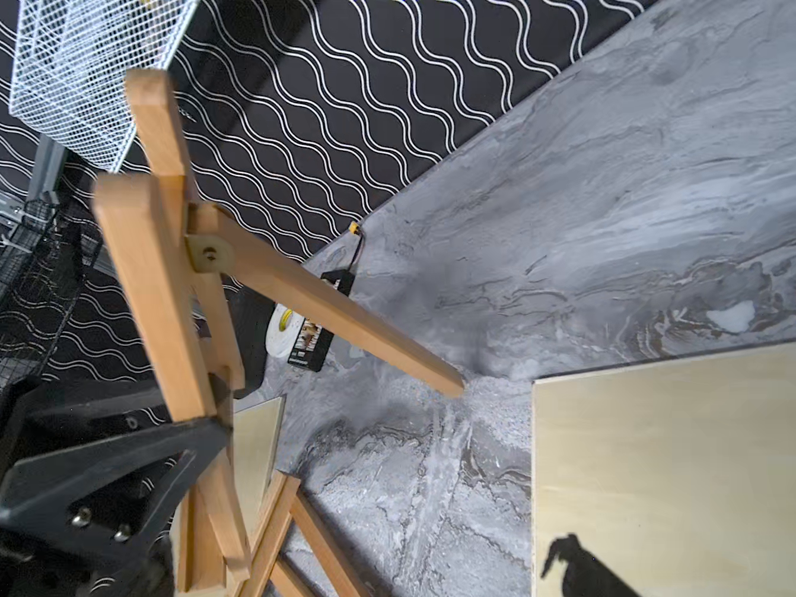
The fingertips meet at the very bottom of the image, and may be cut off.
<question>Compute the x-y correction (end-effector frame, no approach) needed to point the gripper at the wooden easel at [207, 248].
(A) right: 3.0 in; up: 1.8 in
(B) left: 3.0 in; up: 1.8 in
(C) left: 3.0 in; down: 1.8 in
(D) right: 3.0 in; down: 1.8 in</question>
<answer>(B)</answer>
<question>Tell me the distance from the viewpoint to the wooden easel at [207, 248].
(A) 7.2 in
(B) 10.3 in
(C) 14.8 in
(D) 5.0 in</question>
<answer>(A)</answer>
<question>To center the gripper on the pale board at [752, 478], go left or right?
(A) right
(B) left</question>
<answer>(A)</answer>
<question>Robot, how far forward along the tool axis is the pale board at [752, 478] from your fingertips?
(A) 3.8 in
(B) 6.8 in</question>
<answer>(A)</answer>
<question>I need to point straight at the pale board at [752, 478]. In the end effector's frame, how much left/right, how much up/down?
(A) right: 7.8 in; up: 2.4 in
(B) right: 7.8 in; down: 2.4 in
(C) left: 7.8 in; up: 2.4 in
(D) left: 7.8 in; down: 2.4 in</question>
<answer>(B)</answer>
